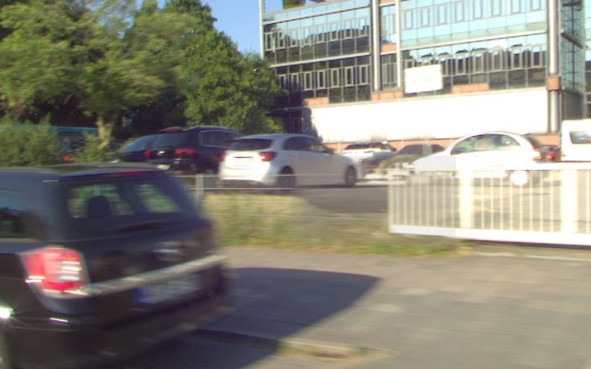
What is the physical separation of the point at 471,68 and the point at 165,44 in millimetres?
36108

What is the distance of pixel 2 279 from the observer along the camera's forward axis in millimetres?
3835

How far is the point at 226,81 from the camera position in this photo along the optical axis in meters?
46.4

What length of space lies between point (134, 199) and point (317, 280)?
262cm

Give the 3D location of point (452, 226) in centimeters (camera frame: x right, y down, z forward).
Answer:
(216, 56, 835)

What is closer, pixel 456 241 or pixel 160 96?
pixel 456 241

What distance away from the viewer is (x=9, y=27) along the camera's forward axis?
542 inches

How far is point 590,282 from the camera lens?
6.21 meters

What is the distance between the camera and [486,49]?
44005 millimetres

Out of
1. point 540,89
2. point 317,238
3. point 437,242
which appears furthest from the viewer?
point 540,89

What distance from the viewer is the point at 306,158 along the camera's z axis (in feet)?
49.4

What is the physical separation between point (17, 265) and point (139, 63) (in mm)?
8780

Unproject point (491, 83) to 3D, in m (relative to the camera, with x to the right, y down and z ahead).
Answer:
(14.39, -7.15, 44.41)

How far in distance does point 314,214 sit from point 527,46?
3627 cm

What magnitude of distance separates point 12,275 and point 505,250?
20.5 feet

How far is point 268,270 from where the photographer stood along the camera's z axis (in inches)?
312

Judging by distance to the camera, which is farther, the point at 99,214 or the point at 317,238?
the point at 317,238

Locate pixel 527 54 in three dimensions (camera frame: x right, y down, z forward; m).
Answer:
(16.44, -8.84, 42.60)

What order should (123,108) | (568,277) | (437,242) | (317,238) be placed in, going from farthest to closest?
(123,108) > (317,238) > (437,242) > (568,277)

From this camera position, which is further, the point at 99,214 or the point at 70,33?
the point at 70,33

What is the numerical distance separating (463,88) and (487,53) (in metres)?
3.00

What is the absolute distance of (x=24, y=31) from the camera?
13.9 m

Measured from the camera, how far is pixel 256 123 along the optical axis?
48.6 metres
